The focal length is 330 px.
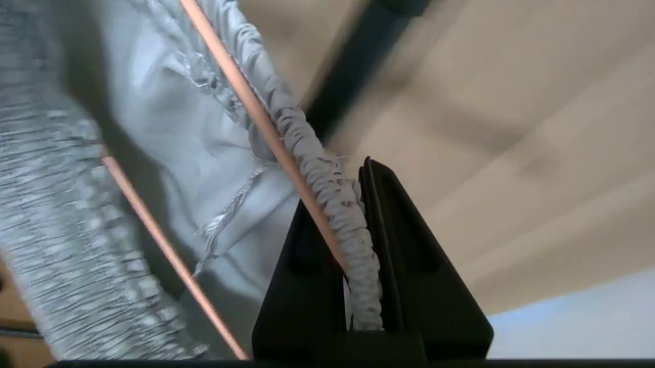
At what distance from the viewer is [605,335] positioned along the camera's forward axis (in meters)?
0.659

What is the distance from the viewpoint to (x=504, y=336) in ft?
2.700

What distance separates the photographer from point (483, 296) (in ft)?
2.719

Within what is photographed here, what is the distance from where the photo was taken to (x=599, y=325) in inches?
26.20
